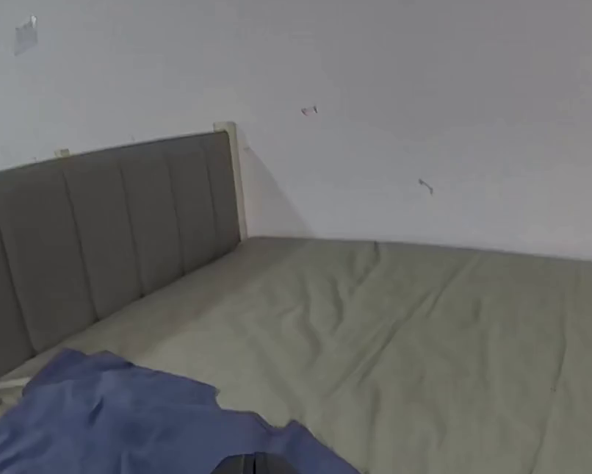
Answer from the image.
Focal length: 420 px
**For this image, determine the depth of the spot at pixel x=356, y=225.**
Depth: 1253 millimeters.

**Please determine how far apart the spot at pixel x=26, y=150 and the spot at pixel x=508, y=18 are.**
Straight line: 2133 millimeters.

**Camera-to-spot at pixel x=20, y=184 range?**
643 millimeters from the camera.

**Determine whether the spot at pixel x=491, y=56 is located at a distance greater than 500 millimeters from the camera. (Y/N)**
Y

